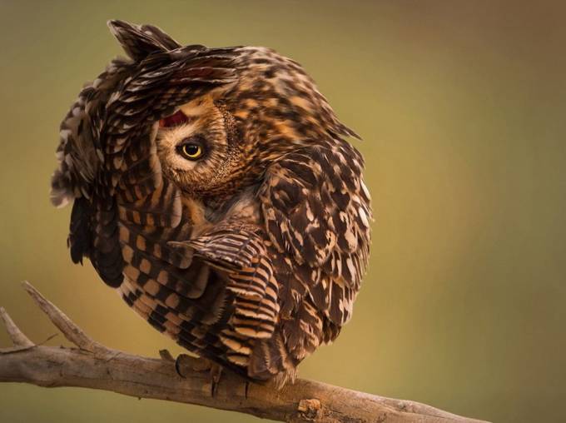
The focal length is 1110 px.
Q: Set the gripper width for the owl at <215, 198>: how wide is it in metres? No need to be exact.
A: 0.20
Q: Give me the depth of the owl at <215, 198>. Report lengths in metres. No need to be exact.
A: 0.80
